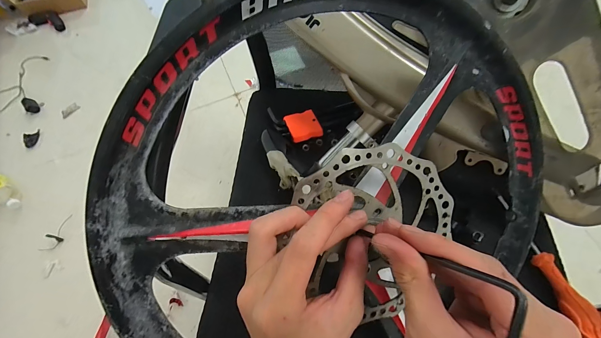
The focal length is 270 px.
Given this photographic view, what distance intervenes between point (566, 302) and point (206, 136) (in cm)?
99.3

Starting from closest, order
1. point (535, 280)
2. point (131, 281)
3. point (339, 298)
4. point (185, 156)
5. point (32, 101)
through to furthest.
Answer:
point (339, 298), point (131, 281), point (535, 280), point (185, 156), point (32, 101)

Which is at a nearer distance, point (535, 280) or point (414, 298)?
point (414, 298)

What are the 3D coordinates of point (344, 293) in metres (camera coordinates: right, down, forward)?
(0.030, 0.085, 0.187)

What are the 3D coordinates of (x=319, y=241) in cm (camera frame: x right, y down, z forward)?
(1.1, 4.2, 15.8)

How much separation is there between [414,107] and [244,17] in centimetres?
16.0

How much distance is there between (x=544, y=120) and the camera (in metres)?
0.292

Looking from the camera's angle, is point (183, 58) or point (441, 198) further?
point (441, 198)

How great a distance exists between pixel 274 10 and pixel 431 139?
0.240 m

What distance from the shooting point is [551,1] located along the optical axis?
0.275m

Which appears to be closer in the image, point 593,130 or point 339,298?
point 339,298

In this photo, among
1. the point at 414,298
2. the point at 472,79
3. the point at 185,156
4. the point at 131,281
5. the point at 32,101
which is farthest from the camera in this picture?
the point at 32,101

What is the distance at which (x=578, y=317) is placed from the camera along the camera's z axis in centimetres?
30.4

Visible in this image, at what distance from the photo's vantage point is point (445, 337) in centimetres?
14.4

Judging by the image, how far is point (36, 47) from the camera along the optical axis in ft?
3.946

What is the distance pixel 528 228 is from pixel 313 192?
0.837ft

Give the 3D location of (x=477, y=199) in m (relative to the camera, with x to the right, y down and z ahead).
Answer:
(0.246, 0.043, 0.380)

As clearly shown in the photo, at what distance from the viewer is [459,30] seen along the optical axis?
0.237m

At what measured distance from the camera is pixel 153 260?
0.220 meters

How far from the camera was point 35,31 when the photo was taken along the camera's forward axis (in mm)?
1226

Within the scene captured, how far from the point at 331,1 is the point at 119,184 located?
21.2cm

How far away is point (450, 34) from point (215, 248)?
0.901ft

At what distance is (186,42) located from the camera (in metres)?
0.186
